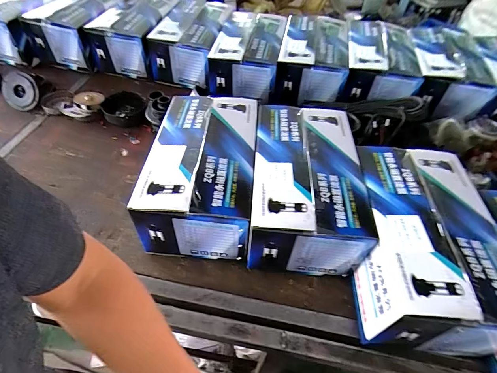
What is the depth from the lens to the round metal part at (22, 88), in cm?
96.7
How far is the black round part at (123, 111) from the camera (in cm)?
99.3
